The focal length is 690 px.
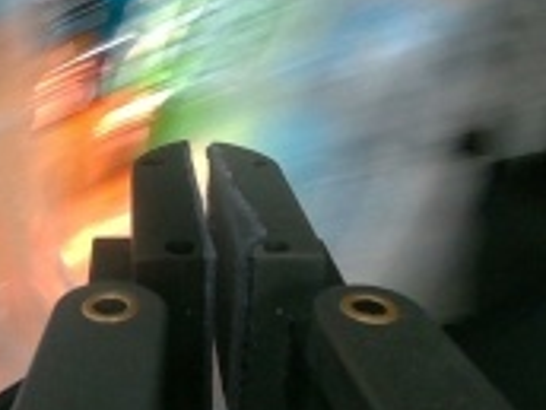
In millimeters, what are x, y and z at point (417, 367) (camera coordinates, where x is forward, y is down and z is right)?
(70, 16, 14)

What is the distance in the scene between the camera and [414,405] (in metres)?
0.06

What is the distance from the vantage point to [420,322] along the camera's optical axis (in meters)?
0.08

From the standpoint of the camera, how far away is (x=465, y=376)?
0.228ft

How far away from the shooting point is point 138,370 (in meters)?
0.07

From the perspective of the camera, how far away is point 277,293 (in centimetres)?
8.5

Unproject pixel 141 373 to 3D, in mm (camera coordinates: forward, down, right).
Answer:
(66, 17, -13)

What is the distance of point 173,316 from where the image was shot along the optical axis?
0.09 meters

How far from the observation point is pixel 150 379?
6.5 centimetres

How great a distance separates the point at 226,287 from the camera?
0.09 metres

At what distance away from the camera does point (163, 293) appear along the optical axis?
0.09 m
